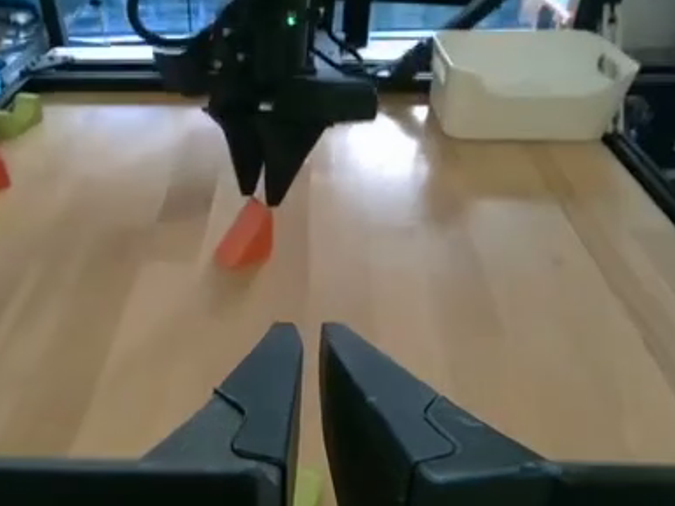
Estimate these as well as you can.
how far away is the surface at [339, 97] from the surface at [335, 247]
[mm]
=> 161
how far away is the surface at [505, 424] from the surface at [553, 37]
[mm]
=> 537
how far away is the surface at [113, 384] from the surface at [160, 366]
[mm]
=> 33
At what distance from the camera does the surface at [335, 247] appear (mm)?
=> 499
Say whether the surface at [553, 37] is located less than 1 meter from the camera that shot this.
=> yep
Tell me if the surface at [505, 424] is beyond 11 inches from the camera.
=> yep
